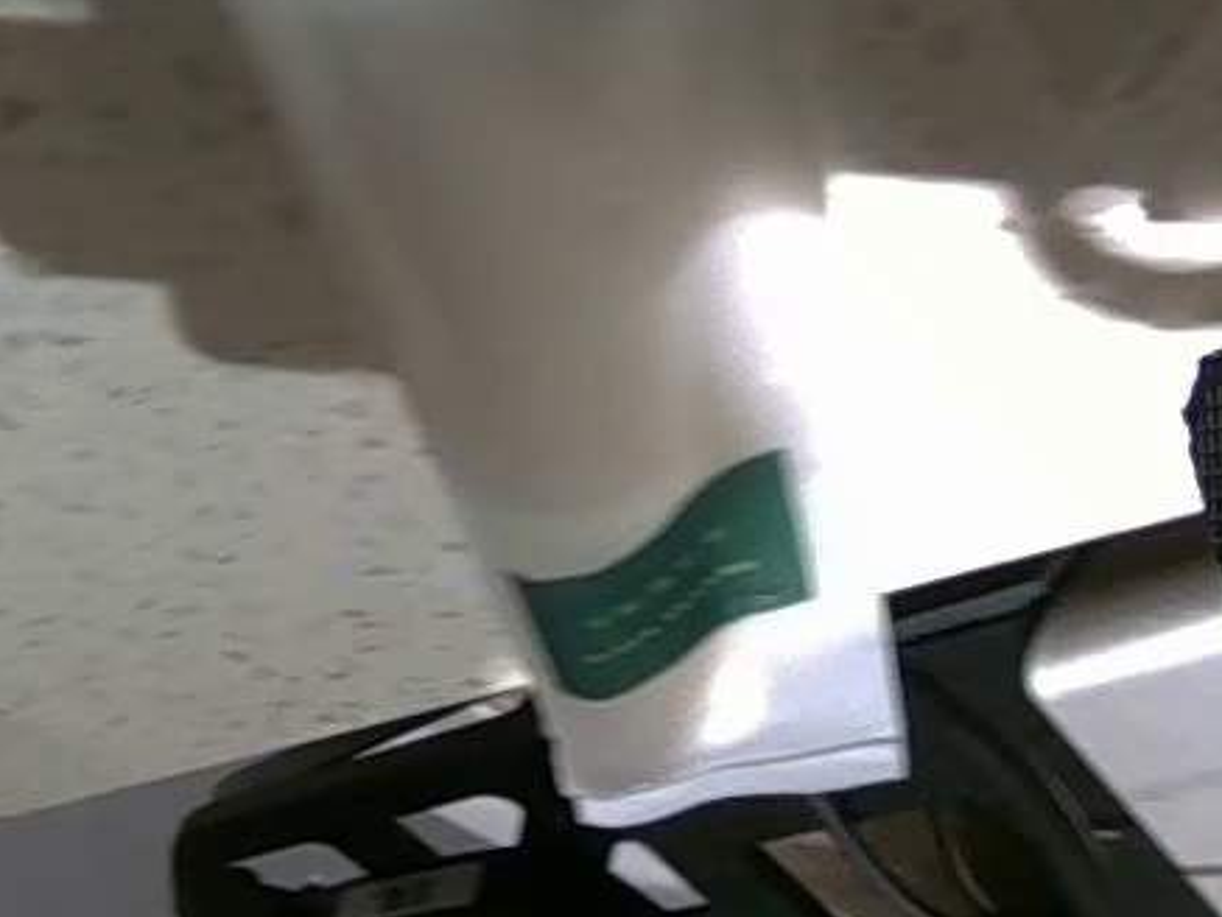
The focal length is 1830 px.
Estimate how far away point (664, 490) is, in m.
0.16
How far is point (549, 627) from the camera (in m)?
0.17
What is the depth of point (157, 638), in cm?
21.6
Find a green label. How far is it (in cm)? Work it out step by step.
Location: (627, 616)
Endpoints: (544, 647), (796, 520)
Size in pixels = sqrt((796 - 544)^2 + (647 - 520)^2) = 282 px
Physical size ≈ 2.7 cm
Depth = focal length * physical size / size in pixels = 1830 * 2.7 / 282 = 17.5 cm
